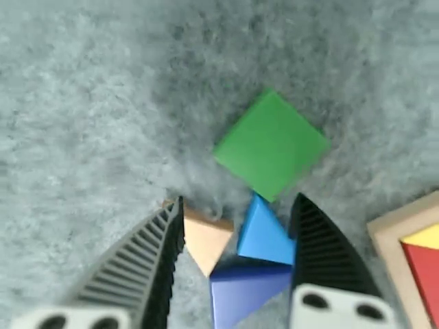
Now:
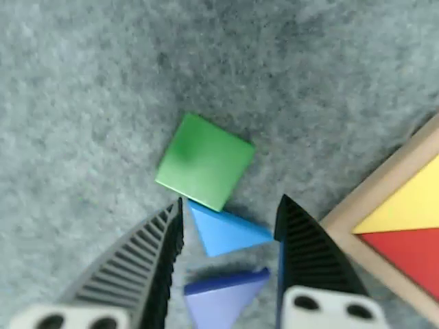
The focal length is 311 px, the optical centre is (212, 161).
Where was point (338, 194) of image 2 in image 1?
[390, 200]
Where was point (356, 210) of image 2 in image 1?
[408, 217]
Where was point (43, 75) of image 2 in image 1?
[109, 9]
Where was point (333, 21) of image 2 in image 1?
out of view
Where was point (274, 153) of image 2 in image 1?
[342, 147]
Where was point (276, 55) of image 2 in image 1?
[378, 43]
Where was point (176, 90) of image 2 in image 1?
[261, 59]
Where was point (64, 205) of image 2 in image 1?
[98, 166]
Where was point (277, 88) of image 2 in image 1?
[368, 78]
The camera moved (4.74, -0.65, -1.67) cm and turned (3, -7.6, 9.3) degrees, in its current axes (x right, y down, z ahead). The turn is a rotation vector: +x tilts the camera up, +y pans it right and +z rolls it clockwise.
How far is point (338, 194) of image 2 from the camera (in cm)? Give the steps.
In image 1: (390, 200)
Lens distortion: small
With the camera's turn undone = (390, 200) rotated by (-3, 7.6, -9.3) degrees = (457, 185)
Disparity in x = 457 - 338 = 119 px
Pixels from centre = 457 - 212 = 245 px
Depth = (focal length * move right - pixels from centre * move ahead) / disparity = (311 * 4.74 - 245 * (-1.67)) / 119 = (1474.14 - (-409.15)) / 119 = 1883.29 / 119 = 15.8 cm
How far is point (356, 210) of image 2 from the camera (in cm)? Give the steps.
In image 1: (408, 217)
Lens distortion: small
With the camera's turn undone = (408, 217) rotated by (-3, 7.6, -9.3) degrees = (482, 201)
Disparity in x = 482 - 356 = 126 px
Pixels from centre = 482 - 212 = 270 px
Depth = (focal length * move right - pixels from centre * move ahead) / disparity = (311 * 4.74 - 270 * (-1.67)) / 126 = (1474.14 - (-450.9)) / 126 = 1925.04 / 126 = 15.3 cm
